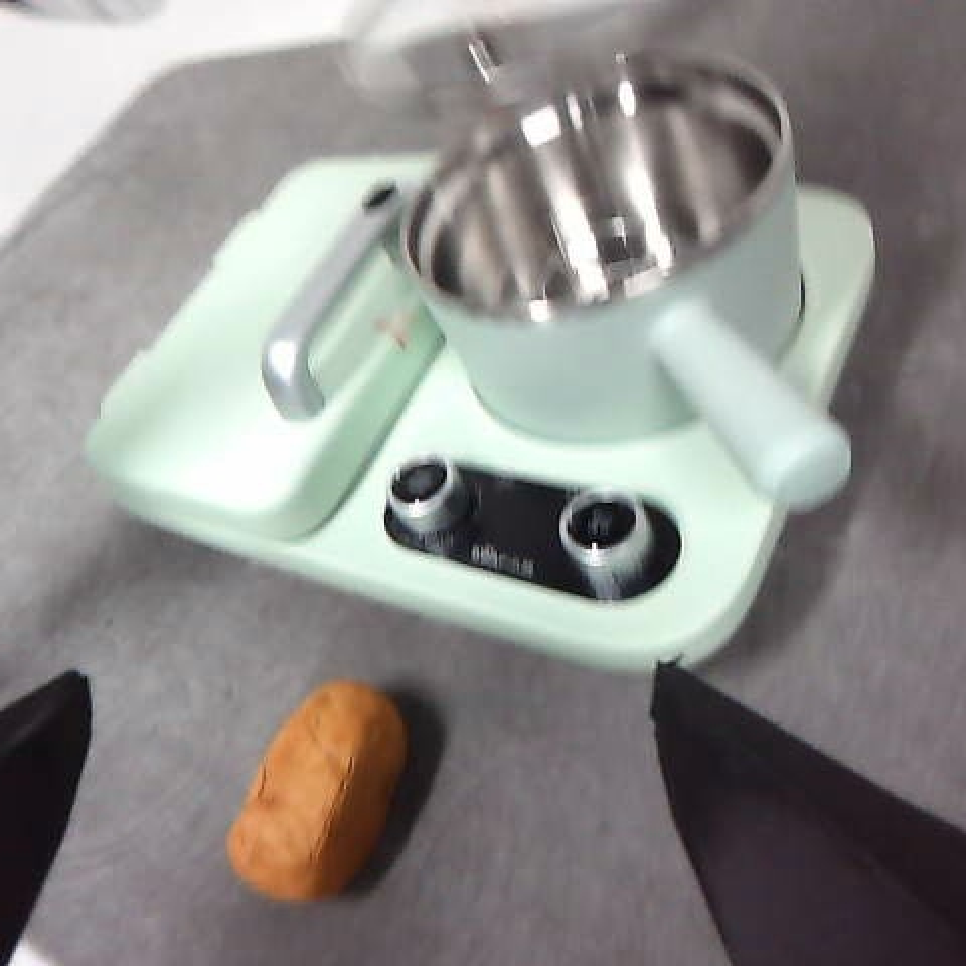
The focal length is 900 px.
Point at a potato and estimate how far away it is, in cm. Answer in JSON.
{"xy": [310, 820], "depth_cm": 35.6}
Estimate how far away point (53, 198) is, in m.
0.941
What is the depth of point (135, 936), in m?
0.409
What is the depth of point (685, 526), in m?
0.349
